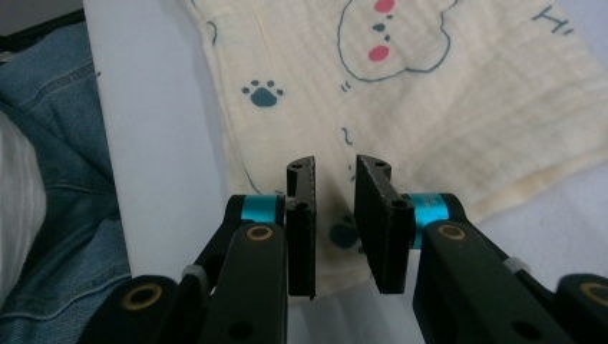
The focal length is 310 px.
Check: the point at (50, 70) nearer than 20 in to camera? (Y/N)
Y.
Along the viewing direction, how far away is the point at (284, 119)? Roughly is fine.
Roughly 13 cm.
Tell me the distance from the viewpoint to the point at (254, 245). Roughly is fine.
Roughly 6 cm.
